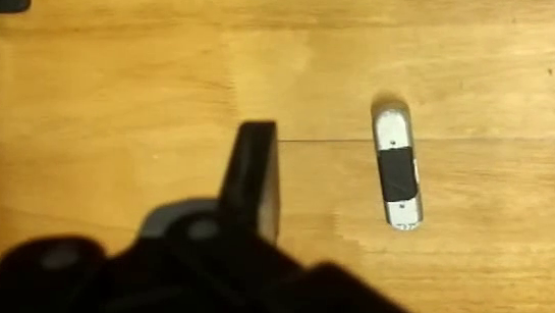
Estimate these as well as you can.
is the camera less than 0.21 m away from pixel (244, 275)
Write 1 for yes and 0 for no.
1
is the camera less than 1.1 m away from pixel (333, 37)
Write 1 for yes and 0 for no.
1
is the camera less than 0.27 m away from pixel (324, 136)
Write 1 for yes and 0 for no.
0
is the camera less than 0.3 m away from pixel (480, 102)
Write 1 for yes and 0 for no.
0
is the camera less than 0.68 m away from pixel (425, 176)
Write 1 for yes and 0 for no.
1
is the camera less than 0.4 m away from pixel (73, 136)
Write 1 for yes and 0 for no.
0
